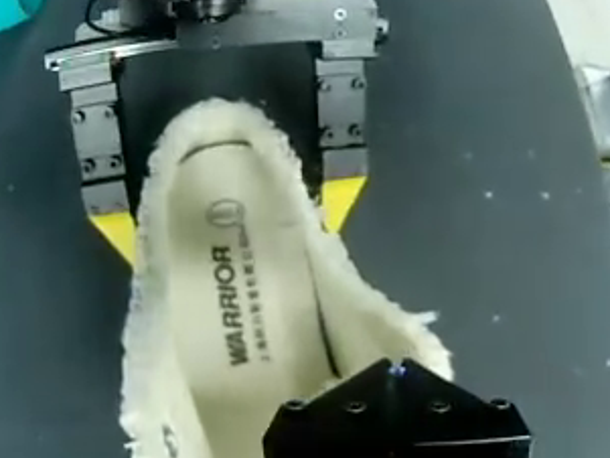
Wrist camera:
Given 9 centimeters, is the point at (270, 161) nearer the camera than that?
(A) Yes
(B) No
(B) No
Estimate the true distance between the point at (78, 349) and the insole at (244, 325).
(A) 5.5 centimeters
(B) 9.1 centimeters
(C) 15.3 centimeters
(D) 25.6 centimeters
(B) 9.1 centimeters
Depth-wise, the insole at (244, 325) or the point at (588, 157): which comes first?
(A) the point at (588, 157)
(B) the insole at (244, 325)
(B) the insole at (244, 325)
